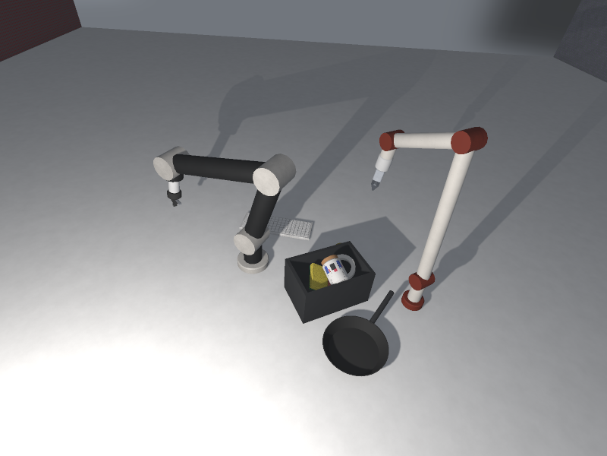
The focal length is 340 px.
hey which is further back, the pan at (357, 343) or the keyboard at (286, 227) The keyboard
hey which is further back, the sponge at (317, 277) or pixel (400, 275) Pixel (400, 275)
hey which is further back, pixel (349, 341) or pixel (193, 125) Pixel (193, 125)
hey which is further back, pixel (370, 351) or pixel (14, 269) Pixel (14, 269)
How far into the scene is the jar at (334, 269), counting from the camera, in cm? Approx. 129 cm
